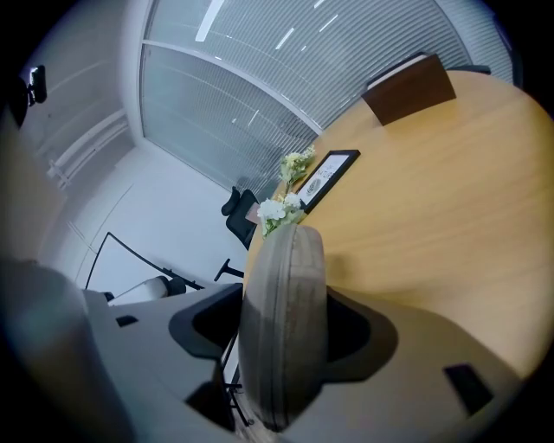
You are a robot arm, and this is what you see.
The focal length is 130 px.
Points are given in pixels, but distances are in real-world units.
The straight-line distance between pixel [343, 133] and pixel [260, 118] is five hundred ninety-eight millimetres.
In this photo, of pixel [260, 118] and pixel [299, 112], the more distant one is pixel [260, 118].
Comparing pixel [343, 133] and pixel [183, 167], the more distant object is pixel [183, 167].
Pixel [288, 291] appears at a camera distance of sixty-six millimetres.
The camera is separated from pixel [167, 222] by one thousand one hundred forty-one millimetres.
